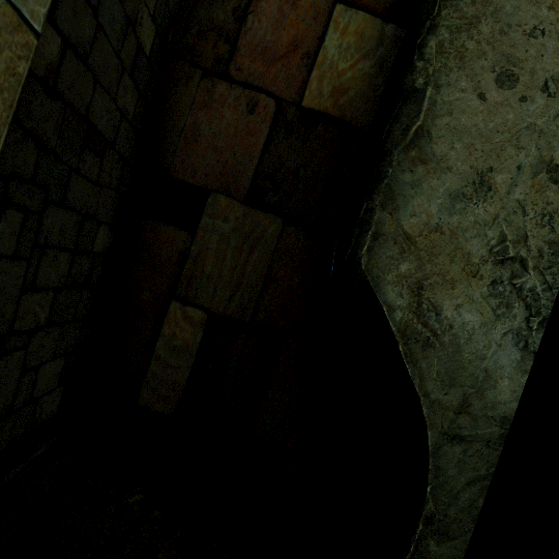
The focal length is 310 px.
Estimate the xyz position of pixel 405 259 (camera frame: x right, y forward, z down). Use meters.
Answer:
(1.09, 2.74, -0.17)

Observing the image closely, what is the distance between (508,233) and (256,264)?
7.32 ft

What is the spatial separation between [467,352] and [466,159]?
1650 millimetres

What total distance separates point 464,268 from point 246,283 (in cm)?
201

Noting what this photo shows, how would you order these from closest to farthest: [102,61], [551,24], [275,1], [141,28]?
[102,61] → [141,28] → [551,24] → [275,1]

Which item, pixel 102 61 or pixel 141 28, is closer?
pixel 102 61

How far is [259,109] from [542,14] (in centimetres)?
251

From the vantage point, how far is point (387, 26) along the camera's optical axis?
3391 mm

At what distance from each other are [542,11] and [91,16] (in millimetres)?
3535

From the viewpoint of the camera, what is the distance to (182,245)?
3.16m

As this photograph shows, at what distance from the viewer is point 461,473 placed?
109 inches

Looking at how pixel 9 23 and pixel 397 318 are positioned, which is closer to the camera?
pixel 9 23

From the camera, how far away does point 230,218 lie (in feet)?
10.5

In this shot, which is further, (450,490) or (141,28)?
(450,490)

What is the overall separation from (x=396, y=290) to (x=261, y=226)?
4.79 feet

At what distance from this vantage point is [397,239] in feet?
9.07

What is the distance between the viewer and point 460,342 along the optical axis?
2.69 m

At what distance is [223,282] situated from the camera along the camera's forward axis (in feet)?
10.5

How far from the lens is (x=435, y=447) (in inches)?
108

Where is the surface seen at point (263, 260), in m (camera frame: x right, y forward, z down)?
(-0.18, 3.24, -0.19)

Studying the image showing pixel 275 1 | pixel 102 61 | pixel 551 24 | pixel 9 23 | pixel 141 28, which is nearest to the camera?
pixel 9 23

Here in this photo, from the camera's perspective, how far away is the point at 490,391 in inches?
106

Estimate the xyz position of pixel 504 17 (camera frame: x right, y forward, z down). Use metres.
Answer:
(1.92, 2.80, -2.24)
